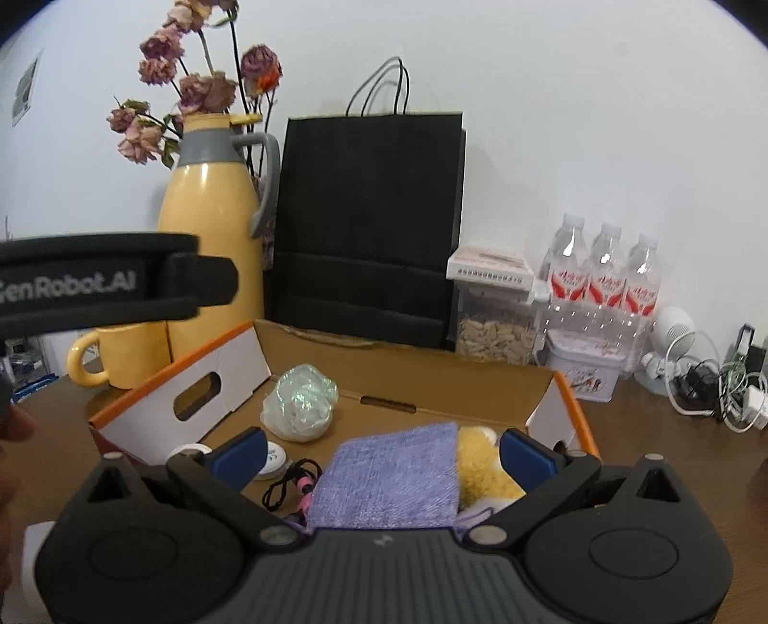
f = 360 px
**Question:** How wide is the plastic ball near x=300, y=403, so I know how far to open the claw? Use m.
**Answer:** 0.055

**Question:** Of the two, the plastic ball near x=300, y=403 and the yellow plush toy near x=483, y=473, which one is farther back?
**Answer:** plastic ball

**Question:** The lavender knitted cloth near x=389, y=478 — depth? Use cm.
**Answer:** 21.6

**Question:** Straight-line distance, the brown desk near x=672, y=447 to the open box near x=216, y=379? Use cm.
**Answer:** 51.6

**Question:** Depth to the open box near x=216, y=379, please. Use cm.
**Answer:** 32.1

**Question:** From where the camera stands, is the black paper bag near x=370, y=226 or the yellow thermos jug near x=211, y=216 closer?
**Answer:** yellow thermos jug

